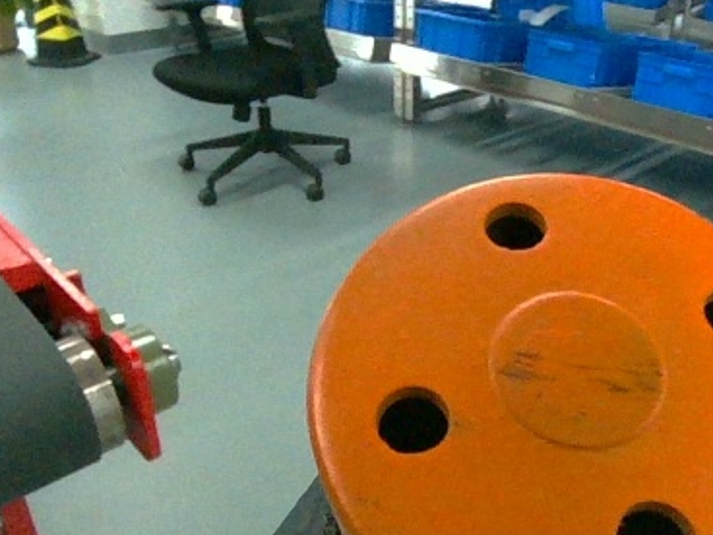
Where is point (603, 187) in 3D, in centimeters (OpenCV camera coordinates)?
(2.3, -0.7, 7.1)

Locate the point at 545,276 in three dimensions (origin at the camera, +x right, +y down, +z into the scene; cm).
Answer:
(1.6, 0.1, 6.5)

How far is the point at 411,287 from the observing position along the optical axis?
2.62 inches

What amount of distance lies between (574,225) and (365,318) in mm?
20

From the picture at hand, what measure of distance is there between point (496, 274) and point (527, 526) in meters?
0.021

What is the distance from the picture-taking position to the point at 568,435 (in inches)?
2.37

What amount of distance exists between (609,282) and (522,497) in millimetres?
20

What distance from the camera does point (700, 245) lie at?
67 millimetres

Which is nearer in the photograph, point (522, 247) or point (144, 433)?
point (522, 247)

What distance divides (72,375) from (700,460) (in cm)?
50.6

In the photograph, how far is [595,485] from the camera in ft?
0.196

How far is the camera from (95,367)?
52.8cm

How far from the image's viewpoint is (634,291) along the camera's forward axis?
6.4 centimetres

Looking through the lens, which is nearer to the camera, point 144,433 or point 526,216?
point 526,216

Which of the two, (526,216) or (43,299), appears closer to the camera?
(526,216)

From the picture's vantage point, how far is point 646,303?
2.51 inches

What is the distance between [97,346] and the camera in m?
0.558

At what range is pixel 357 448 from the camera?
6.3 centimetres

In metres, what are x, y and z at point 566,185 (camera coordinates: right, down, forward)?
(0.019, -0.008, 0.071)
